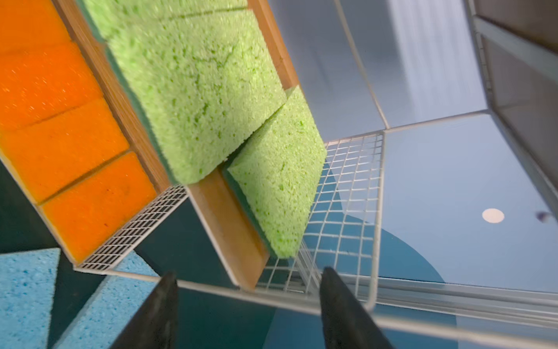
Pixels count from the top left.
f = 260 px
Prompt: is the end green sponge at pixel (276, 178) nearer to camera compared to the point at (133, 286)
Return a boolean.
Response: true

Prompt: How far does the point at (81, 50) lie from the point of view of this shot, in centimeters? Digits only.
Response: 29.0

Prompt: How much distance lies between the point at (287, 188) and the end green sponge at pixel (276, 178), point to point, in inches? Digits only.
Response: 0.5

